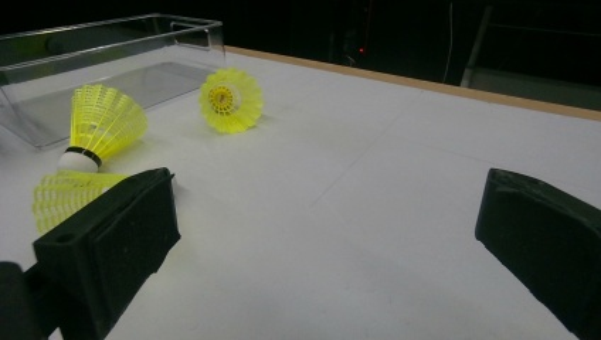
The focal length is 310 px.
the yellow plastic shuttlecock at (230,99) grasp width	2.5 in
viewer distance to the yellow plastic shuttlecock at (230,99)	13.0 in
